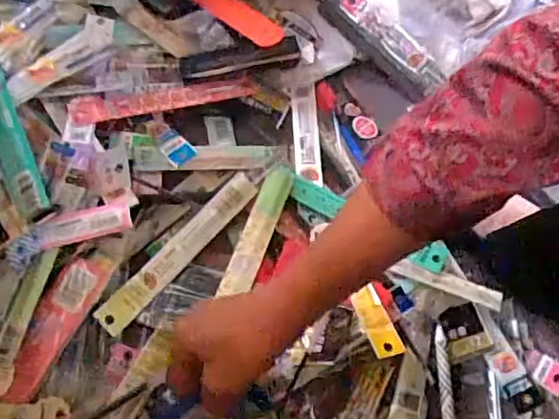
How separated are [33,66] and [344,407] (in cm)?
39.6

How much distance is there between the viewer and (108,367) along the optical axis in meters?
0.472

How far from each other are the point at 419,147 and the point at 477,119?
33 mm

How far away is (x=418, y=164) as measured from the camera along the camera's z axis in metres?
0.305

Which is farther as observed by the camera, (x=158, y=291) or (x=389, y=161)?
(x=158, y=291)

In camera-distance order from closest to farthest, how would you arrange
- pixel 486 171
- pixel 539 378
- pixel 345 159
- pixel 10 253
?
pixel 486 171 < pixel 10 253 < pixel 539 378 < pixel 345 159

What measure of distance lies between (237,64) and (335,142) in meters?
0.122

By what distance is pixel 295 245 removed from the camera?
52.4cm

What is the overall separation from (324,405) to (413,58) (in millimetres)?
352

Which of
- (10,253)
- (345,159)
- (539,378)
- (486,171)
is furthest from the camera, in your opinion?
(345,159)

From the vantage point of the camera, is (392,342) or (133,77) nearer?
(392,342)

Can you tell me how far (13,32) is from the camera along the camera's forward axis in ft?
1.721

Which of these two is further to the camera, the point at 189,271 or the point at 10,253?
the point at 189,271

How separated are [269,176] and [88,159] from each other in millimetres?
158

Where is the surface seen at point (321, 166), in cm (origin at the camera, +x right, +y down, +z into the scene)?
(4.0, -4.1, 56.1)

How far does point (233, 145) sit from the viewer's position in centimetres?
55.5

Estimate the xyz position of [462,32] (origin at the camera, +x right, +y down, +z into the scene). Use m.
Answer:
(0.189, -0.183, 0.598)

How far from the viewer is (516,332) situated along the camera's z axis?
0.515 m

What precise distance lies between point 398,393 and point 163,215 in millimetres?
250

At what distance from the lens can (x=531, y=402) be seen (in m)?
0.479

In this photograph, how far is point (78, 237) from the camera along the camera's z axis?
0.458 metres

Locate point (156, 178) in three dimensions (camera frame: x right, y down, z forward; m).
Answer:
(-0.113, -0.028, 0.531)

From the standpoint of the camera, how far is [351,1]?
1.986 feet
